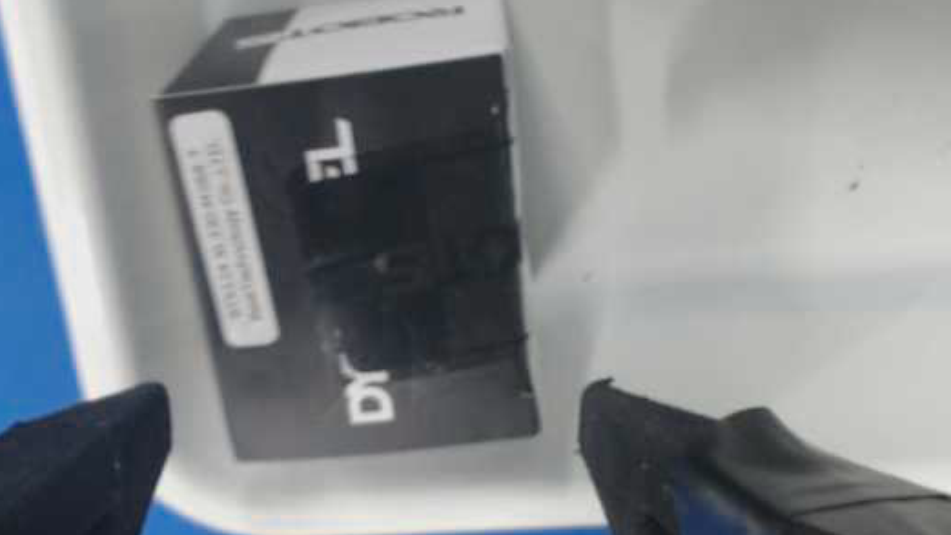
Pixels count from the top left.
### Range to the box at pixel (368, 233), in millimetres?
Approx. 161 mm

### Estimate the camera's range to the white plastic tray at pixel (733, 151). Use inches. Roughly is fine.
Approx. 8 in

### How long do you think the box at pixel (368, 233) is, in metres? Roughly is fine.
Approx. 0.07 m

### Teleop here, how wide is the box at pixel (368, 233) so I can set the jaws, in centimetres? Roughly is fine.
Approx. 4 cm

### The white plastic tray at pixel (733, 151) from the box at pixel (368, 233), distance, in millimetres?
Approx. 85 mm

